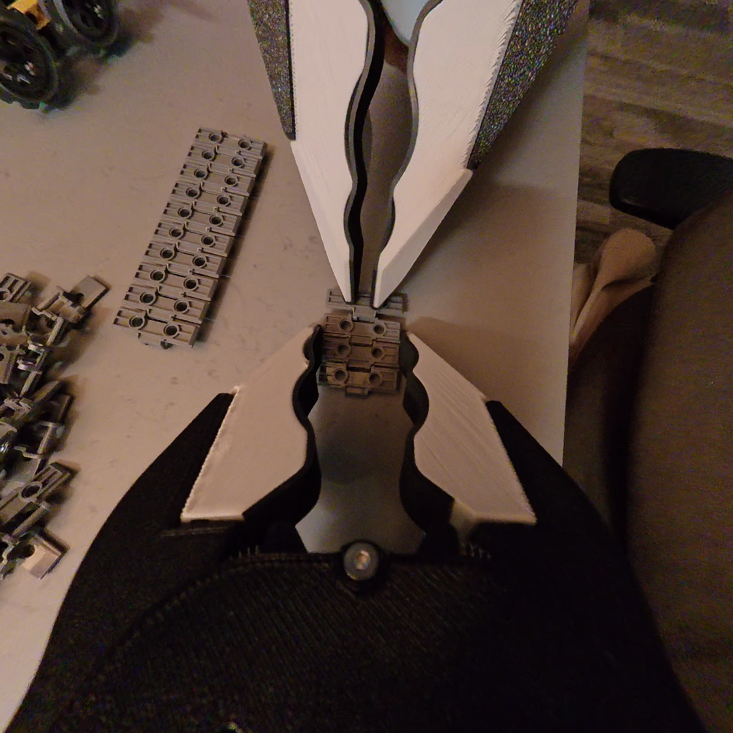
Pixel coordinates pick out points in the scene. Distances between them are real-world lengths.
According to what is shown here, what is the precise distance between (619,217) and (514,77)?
1353 mm

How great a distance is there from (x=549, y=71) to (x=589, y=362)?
197mm

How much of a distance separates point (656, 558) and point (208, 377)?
22.0 cm

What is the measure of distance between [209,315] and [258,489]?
0.371ft

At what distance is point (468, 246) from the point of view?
171mm

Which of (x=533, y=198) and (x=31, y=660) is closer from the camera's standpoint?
(x=31, y=660)

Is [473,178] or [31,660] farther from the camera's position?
[473,178]

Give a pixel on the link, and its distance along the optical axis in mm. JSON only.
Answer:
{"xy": [365, 307], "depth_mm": 152}

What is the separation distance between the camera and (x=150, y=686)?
0.04 meters

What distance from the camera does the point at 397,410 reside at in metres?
0.15

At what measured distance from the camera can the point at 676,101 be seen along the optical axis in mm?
1224

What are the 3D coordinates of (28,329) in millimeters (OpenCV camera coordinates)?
(-153, -17, 140)

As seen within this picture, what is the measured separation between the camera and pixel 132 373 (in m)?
0.14

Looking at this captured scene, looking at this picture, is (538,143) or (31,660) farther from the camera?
(538,143)

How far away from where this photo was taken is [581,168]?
1.12 m

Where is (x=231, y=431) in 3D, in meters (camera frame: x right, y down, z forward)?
(-0.036, 0.017, 0.082)

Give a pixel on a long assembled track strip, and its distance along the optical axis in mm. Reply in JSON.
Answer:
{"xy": [190, 241], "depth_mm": 153}

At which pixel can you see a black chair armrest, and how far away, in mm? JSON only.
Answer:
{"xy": [674, 186], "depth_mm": 298}

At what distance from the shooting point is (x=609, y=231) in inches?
41.44

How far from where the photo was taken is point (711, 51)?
1.30 m
